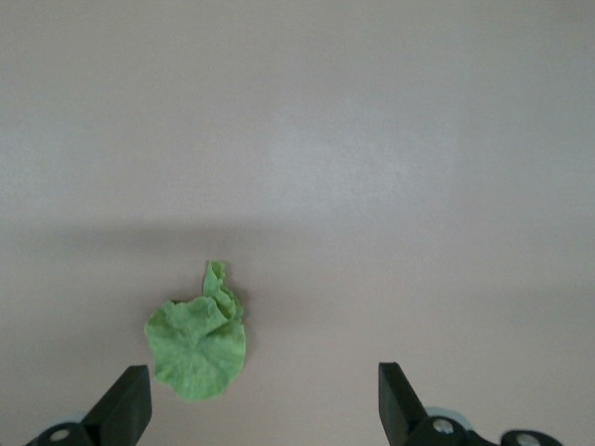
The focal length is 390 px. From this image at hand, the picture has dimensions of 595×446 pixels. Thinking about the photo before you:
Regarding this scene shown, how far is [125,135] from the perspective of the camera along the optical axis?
46.1 centimetres

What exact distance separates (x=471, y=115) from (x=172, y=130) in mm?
365

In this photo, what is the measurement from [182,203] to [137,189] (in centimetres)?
5.7

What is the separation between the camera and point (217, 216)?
48.1 cm

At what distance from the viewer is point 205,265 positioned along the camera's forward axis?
1.601ft

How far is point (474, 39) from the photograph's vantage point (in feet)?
1.540

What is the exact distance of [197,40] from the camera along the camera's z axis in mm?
453

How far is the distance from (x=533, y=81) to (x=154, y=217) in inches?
19.47

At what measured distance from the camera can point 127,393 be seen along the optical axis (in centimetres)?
12.7

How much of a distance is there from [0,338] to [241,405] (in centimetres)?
32.2

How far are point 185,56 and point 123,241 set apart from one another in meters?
0.236

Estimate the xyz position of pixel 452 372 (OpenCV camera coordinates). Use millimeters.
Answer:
(209, 202, 523)

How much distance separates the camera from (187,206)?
477 mm

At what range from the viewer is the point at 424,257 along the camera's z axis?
50.3 centimetres

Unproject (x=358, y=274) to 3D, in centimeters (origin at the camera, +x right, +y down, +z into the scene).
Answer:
(7.8, 6.7, 50.2)

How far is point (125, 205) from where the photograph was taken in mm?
472

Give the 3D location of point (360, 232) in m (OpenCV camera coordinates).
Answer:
(0.079, 0.012, 0.495)

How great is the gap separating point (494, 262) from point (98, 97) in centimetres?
53.4
